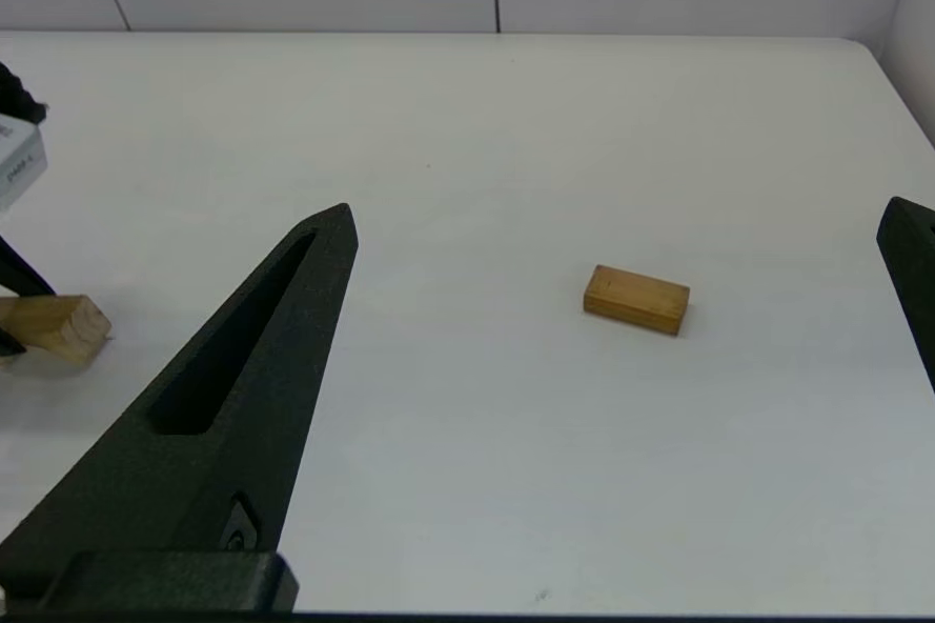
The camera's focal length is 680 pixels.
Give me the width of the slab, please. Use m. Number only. 0.029
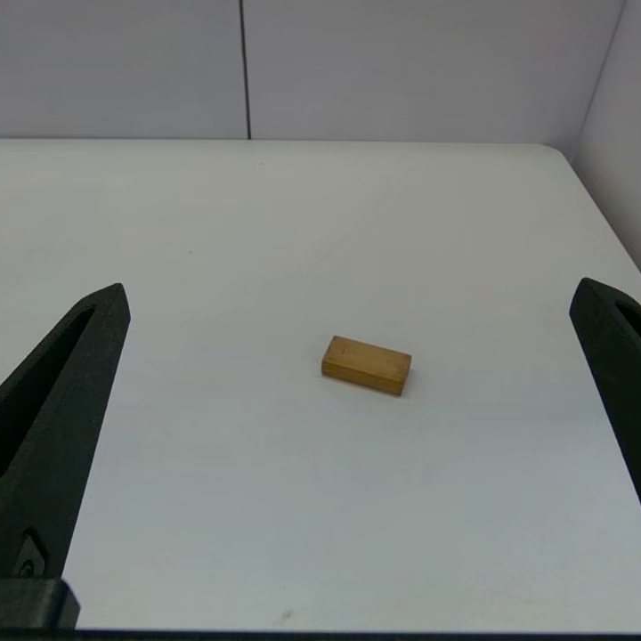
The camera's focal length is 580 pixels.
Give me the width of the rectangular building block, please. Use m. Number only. 0.028
